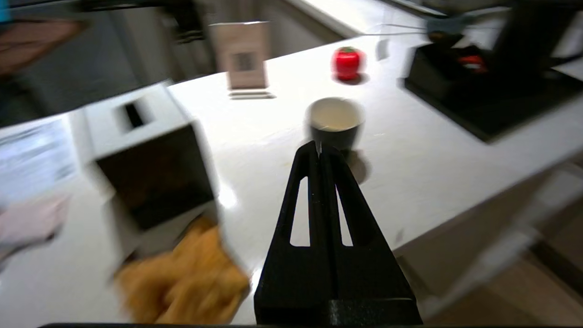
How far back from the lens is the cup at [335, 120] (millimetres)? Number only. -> 530
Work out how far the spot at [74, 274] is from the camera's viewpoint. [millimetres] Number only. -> 390
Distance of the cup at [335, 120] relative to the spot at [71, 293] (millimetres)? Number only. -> 453
